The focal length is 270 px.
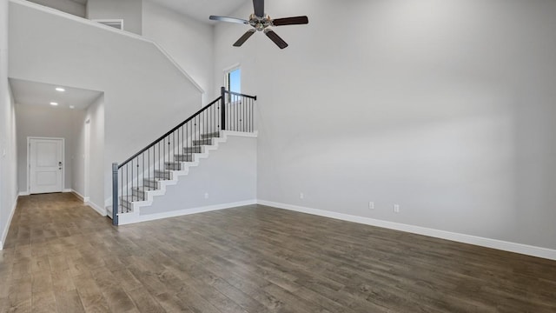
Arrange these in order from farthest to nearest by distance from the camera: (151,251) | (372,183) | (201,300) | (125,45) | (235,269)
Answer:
(125,45), (372,183), (151,251), (235,269), (201,300)

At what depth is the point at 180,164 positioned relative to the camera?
19.9 ft

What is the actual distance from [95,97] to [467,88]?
7363 millimetres

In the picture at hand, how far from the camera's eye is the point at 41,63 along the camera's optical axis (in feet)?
16.3

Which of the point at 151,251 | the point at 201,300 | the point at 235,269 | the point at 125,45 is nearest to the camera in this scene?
the point at 201,300

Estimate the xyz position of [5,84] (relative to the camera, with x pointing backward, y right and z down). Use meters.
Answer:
(-4.36, -4.37, -1.15)

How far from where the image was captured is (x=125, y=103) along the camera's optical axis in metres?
6.16

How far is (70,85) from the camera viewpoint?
5.33m

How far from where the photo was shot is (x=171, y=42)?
27.3 ft

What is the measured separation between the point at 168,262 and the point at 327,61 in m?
4.67

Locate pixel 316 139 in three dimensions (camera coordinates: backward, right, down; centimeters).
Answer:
(-589, 84, -37)

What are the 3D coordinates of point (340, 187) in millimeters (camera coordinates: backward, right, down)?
(-5465, 1266, 620)

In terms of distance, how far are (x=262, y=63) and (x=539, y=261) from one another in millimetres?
6409

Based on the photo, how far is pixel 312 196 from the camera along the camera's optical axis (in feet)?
19.7

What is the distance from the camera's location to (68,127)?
9953 mm

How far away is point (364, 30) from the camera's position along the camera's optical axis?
5.08 metres

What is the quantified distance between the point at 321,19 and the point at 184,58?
4.82 m

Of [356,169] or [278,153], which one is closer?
[356,169]

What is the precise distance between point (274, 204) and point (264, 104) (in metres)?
2.57

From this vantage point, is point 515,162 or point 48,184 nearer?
point 515,162

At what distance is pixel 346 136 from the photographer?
211 inches

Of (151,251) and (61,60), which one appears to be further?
(61,60)

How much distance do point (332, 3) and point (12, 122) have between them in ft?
24.8
